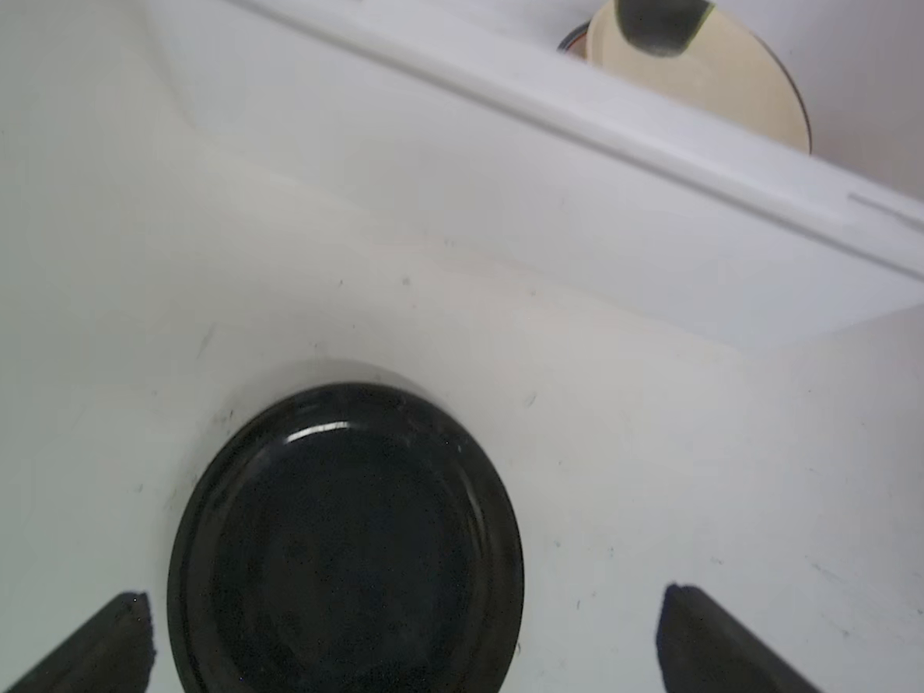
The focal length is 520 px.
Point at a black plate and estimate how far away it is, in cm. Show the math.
Position in the image: (344, 605)
Opposite edges: (170, 575), (522, 603)
Size in pixels = √((522 − 170)² + (603 − 575)²) = 353 px
True size ≈ 14.8 cm
Depth = focal length × true size ÷ size in pixels = 520 × 14.8 ÷ 353 = 21.8 cm
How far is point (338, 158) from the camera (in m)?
0.260
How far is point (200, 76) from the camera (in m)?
0.240
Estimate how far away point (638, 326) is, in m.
0.313
